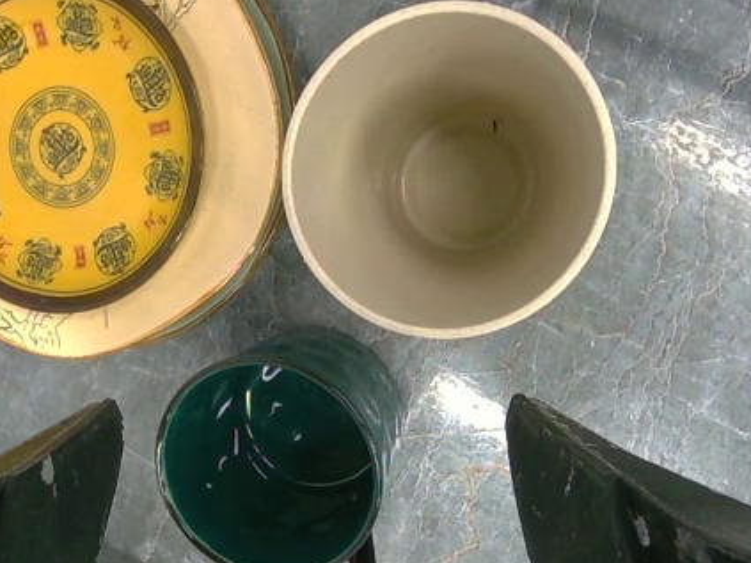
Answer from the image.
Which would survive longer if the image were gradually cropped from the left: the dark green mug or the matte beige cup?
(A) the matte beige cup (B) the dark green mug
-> A
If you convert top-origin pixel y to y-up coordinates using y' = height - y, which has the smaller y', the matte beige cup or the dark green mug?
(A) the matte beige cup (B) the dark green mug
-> B
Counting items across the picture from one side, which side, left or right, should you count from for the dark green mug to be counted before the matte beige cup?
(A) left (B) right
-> A
